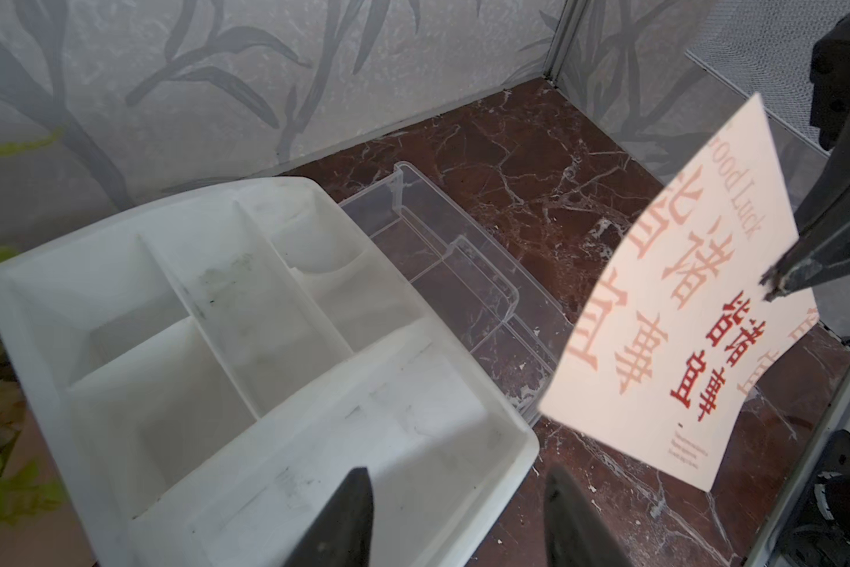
does the gripper need to shift right to line up with the white organiser near <241, 341>
[1] Yes
[2] No
Answer: [2]
The white organiser near <241, 341> — how far ahead of the fingertips along the approach axis?
[1] 13.3 cm
[2] 6.3 cm
Answer: [1]
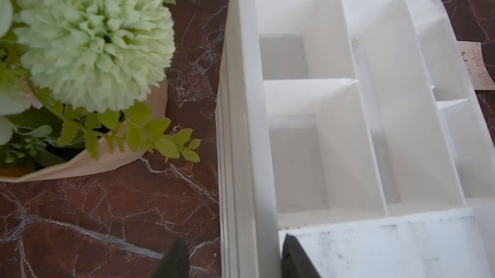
The organiser near <241, 77> — how far ahead of the fingertips along the approach axis?
[1] 11.2 cm
[2] 23.5 cm
[3] 5.3 cm
Answer: [3]
